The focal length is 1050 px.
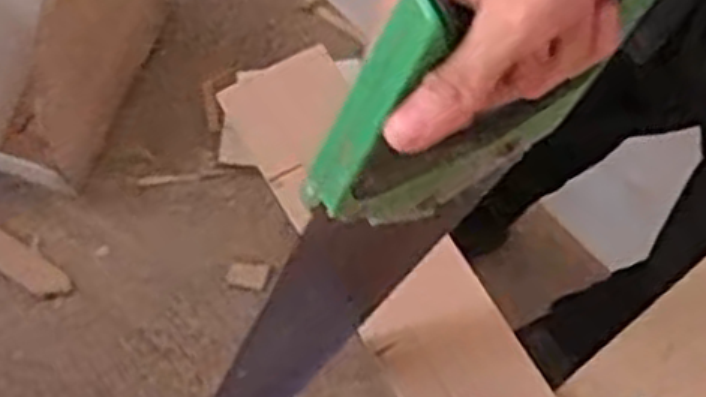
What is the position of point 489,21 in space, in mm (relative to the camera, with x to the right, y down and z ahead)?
(47, -61, 358)

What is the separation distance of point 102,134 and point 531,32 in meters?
1.140

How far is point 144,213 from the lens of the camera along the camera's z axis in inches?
55.00

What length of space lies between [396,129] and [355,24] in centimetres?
118.0

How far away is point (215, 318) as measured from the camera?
1.365m

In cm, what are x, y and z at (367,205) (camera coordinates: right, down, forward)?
(0.7, 0.3, 44.1)

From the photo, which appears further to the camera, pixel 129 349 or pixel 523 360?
pixel 129 349

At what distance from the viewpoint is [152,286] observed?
1371 millimetres

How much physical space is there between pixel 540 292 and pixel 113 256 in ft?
1.812

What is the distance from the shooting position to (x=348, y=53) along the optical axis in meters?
1.449

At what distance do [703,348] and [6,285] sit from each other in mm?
1013

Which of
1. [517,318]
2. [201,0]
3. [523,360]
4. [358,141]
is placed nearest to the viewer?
[358,141]

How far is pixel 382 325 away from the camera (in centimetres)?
58.2

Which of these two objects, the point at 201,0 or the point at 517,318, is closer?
the point at 517,318

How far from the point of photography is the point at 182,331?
1.358 metres

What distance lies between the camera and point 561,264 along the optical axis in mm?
1322

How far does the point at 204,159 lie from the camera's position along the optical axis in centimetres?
141.6

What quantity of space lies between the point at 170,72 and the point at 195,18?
8.7 cm

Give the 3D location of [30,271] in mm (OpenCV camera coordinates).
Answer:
(-412, 94, 1376)

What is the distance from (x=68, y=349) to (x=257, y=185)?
31.6 cm

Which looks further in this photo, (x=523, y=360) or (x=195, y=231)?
(x=195, y=231)

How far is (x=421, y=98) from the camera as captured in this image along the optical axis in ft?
1.225

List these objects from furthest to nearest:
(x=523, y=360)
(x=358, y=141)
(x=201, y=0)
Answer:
(x=201, y=0) > (x=523, y=360) > (x=358, y=141)
